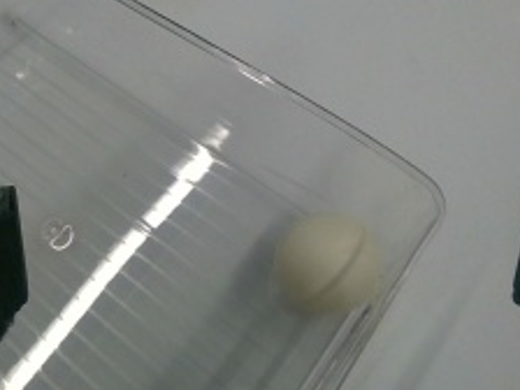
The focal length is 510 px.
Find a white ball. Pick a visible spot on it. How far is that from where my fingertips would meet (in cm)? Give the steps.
Where the fingertips would meet: at (268, 205), depth ≈ 11.4 cm
White ball: at (328, 258), depth ≈ 18.1 cm
Forward = object depth - fingertip depth = 18.1 - 11.4 = 6.7 cm
Right of the fingertips ≈ 2.7 cm
Down from the fingertips ≈ 2.4 cm
Total distance = sqrt(forward^2 + right^2 + down^2) = sqrt(6.7^2 + 2.7^2 + 2.4^2) = 7.6 cm
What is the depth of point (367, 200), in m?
0.241
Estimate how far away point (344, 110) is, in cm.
26.4
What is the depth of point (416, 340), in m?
0.213
